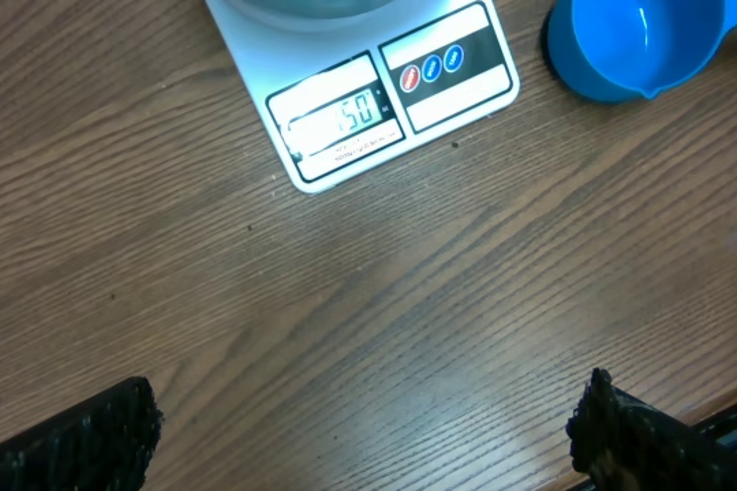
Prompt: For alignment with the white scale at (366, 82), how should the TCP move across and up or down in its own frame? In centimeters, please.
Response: left: 0.5cm / up: 4.4cm

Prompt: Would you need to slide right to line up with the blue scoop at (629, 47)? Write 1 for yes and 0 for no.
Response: 1

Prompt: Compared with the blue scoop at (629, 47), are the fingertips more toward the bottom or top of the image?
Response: bottom

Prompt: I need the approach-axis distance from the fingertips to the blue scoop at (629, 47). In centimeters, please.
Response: roughly 24.0cm

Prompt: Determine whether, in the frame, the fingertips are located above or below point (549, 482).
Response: above

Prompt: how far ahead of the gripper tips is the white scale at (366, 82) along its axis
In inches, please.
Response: roughly 8.2in

